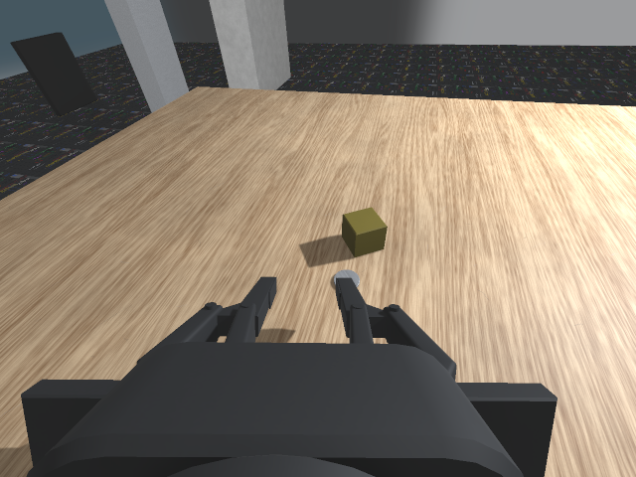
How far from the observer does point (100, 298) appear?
0.208m

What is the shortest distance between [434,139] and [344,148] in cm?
11.2

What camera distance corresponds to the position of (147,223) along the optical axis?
0.267 meters

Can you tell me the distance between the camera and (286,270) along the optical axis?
0.219 meters

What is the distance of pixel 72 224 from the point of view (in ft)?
0.887

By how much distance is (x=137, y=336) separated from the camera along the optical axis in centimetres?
18.5

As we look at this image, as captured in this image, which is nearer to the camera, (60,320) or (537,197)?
(60,320)

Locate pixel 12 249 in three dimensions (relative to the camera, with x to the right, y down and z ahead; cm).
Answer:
(-25.7, 1.0, 24.8)

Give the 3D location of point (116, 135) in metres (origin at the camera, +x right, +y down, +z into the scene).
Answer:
(-0.280, -0.143, 0.411)

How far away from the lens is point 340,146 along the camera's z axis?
1.177 ft

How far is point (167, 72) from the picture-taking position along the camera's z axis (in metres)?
1.198

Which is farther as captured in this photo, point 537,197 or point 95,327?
point 537,197

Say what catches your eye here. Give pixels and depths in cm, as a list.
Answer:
- block [364, 232]: 21.0 cm
- coin [348, 273]: 21.2 cm

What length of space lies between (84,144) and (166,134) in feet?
7.113

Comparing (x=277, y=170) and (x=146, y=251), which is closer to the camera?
(x=146, y=251)

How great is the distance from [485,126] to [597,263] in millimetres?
236

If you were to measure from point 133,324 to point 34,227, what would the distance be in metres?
0.173

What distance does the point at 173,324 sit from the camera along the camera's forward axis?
190 millimetres
